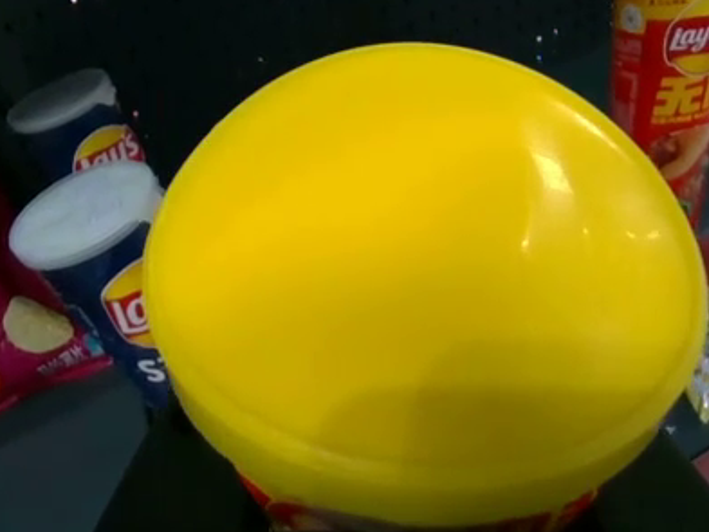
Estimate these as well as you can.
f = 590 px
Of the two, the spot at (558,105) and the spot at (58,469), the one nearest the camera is the spot at (558,105).
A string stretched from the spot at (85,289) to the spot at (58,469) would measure 23.6 cm.
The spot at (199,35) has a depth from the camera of 51.6 cm.
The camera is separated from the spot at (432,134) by 7.9 cm.
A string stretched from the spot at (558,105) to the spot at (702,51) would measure 34.2 cm.
